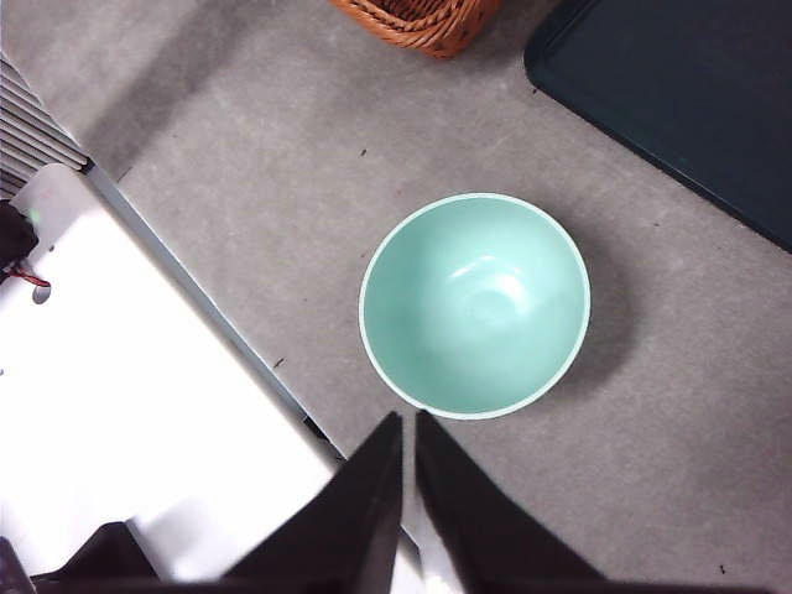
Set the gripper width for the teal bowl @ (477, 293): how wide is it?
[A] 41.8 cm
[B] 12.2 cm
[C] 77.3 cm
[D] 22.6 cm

B

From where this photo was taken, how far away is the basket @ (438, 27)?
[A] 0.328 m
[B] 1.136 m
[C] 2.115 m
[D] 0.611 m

A

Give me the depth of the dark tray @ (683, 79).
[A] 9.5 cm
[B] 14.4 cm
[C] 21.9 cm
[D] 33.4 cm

D

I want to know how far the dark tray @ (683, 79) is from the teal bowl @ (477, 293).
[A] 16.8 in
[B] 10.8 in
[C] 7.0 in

C

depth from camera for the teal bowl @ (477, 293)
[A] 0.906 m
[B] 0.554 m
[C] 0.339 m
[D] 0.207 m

C

